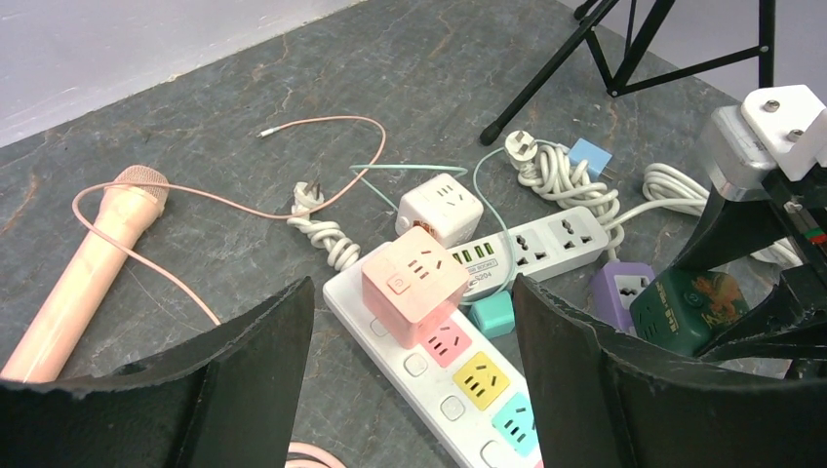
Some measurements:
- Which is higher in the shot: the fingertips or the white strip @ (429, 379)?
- The fingertips.
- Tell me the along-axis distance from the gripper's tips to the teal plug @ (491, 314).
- Approx. 3.5 inches.
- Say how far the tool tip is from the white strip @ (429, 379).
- Approx. 7.7 inches.
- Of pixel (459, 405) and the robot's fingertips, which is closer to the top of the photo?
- The robot's fingertips.
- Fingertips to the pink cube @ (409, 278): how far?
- Approx. 6.0 inches.
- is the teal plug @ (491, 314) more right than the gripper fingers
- Yes.
